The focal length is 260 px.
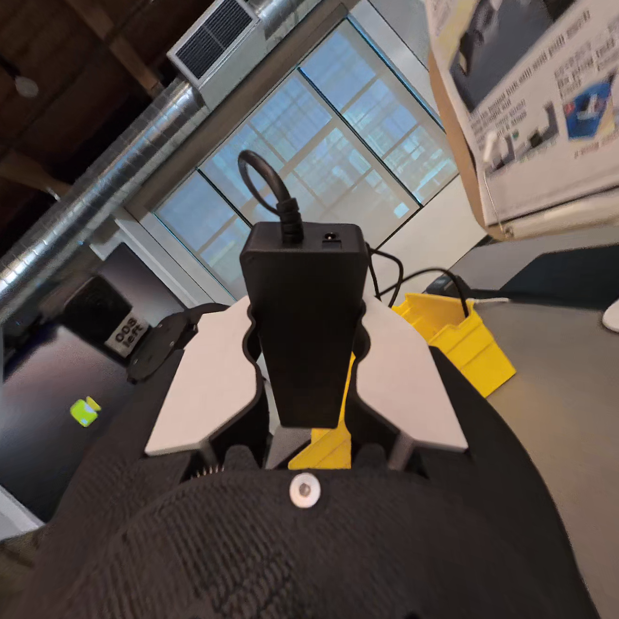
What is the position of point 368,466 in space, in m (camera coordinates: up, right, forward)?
(-0.034, 0.013, 0.057)

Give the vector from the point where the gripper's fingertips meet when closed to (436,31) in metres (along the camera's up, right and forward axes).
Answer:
(0.271, 0.128, 0.114)

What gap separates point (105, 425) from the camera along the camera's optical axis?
5.118 ft

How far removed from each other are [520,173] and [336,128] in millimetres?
3215

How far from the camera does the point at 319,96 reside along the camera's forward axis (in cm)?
281.5

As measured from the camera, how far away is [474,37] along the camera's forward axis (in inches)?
8.81

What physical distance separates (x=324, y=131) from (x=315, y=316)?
11.066 feet

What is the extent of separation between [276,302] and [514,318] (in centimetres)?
40.6

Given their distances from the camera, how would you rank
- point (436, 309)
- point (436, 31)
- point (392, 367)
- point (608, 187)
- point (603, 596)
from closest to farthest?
point (392, 367), point (603, 596), point (608, 187), point (436, 31), point (436, 309)

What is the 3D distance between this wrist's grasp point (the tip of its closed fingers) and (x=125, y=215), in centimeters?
331.7

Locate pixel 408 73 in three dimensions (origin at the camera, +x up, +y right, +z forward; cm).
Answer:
(246.2, 104.0, 271.5)

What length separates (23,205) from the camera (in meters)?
2.470

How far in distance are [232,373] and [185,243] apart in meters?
3.299

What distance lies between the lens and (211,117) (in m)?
2.728

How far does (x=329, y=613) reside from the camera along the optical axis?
0.121 ft

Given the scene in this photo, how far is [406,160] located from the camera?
9.406 feet

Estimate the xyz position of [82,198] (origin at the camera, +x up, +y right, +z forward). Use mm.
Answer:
(920, -1887, 2158)

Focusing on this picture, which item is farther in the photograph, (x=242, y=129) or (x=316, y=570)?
(x=242, y=129)

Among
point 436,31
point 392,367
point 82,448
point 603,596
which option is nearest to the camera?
point 392,367

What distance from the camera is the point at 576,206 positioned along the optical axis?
18.5cm

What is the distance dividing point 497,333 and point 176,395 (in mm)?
433

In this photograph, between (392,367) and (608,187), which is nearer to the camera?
(392,367)

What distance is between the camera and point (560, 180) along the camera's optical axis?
0.649 feet

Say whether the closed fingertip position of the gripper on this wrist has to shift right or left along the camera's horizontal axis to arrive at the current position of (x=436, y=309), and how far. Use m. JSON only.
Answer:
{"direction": "right", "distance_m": 0.192}

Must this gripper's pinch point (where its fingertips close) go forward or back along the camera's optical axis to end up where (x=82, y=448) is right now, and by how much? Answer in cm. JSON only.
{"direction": "forward", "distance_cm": 143.3}

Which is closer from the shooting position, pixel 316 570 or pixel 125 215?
pixel 316 570

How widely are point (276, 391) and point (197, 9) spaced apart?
11.732 feet
